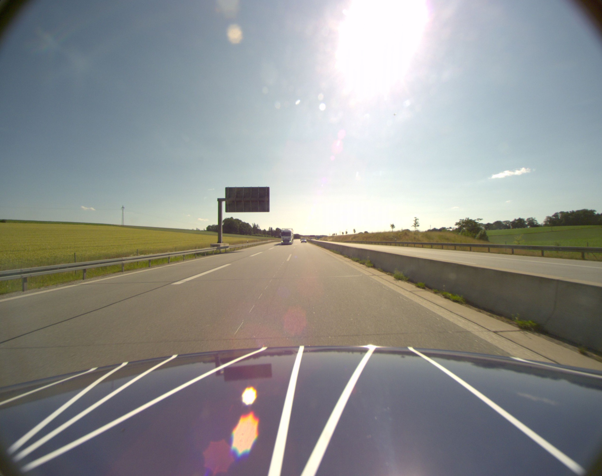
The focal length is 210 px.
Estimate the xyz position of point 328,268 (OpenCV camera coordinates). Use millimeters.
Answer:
(1408, 1483, 11349)

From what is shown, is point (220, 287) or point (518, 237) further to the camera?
point (518, 237)

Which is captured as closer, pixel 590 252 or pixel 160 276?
pixel 160 276

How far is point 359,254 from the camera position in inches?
545

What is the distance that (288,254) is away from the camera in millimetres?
20672

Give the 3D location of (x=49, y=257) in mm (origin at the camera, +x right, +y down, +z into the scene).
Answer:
(-26822, 1817, 22433)

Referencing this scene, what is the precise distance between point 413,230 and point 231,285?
50.3 metres

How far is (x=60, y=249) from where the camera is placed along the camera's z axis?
29.9 m

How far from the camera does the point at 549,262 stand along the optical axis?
1241 centimetres

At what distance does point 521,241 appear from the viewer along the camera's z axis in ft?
178

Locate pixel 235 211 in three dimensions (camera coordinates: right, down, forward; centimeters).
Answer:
(-1053, -453, 3350)

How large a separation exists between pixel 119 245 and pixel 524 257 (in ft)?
182

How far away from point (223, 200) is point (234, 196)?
173 centimetres

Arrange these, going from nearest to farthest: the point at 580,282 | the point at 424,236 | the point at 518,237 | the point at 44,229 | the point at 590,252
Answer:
the point at 580,282 → the point at 590,252 → the point at 424,236 → the point at 518,237 → the point at 44,229

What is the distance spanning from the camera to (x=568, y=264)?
11514 mm

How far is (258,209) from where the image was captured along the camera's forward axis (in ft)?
110

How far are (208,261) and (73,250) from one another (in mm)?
26850

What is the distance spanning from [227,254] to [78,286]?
14714 mm

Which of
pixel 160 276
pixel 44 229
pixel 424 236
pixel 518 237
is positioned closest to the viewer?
pixel 160 276

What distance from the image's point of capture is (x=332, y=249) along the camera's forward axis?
24.9m

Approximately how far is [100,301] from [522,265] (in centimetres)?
1881

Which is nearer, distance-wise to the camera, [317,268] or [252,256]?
[317,268]

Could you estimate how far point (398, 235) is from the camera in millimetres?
48795
